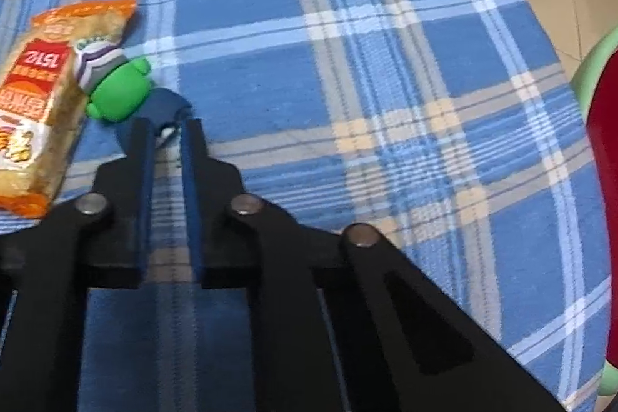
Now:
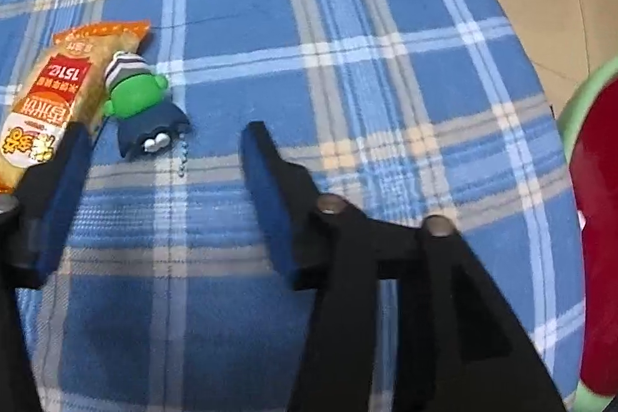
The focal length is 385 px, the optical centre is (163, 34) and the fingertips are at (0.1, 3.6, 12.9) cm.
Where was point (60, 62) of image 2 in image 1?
[38, 47]
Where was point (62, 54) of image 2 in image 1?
[40, 39]
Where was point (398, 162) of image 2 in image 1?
[418, 142]
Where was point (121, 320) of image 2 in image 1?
[120, 332]
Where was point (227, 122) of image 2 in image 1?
[226, 106]
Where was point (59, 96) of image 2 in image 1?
[36, 86]
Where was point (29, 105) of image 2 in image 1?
[4, 97]
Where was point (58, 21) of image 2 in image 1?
[34, 4]
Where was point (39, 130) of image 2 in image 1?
[14, 125]
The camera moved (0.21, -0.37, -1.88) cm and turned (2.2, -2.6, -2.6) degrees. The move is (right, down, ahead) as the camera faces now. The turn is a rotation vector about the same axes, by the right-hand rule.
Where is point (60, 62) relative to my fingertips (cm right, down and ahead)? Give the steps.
In image 1: (38, 47)
Lens distortion: small
Corrected for the turn = (38, 47) rotated by (-2.2, 2.6, 2.6) degrees = (56, 56)
Disparity in y = 56 - 62 = -6 px, too small to triangulate
Depth by eye: about 17.3 cm
Right of the camera: about -4.8 cm
Down from the camera: about 1.3 cm
Offset = (right, down, depth) - fingertips = (-4.8, 1.3, 17.3) - (0.1, 3.6, 12.9) = (-4.9, -2.3, 4.4) cm
Would closing now pinch that exact spot? no
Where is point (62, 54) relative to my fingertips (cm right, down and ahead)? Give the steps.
In image 1: (40, 39)
Lens distortion: small
Corrected for the turn = (40, 39) rotated by (-2.2, 2.6, 2.6) degrees = (58, 49)
Disparity in y = 49 - 54 = -5 px, too small to triangulate
Depth by eye: about 17.6 cm
Right of the camera = (x - centre x) * depth / focal length = (62 - 163) * 17.6 / 385 = -4.6 cm
Down from the camera = (y - centre y) * depth / focal length = (54 - 34) * 17.6 / 385 = 0.9 cm
Offset = (right, down, depth) - fingertips = (-4.6, 0.9, 17.6) - (0.1, 3.6, 12.9) = (-4.7, -2.7, 4.7) cm
Would closing now pinch that exact spot? no
